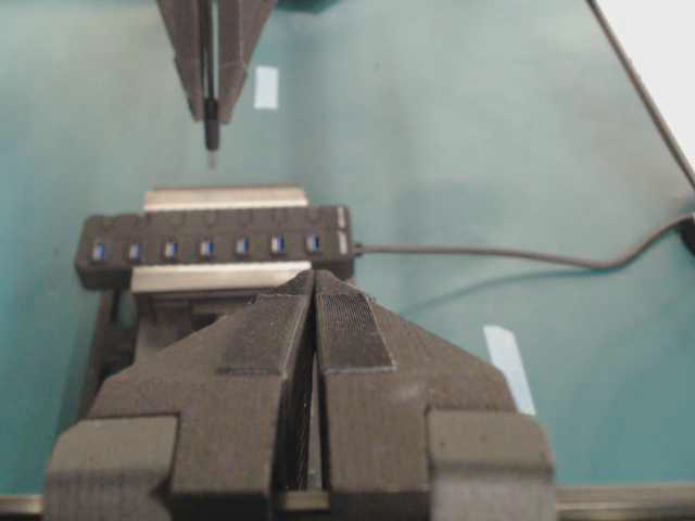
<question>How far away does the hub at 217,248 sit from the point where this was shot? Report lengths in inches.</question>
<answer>16</answer>
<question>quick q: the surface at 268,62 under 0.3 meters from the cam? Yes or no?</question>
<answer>no</answer>
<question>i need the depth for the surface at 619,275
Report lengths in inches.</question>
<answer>18</answer>
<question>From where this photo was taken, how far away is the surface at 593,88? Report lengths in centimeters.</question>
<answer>60</answer>
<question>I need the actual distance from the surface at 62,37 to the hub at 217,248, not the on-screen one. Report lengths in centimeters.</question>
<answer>36</answer>
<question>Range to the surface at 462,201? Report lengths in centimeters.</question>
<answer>51</answer>
